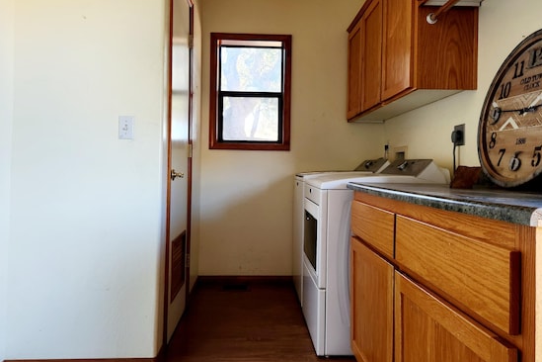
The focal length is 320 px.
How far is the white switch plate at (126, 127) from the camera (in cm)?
152.5
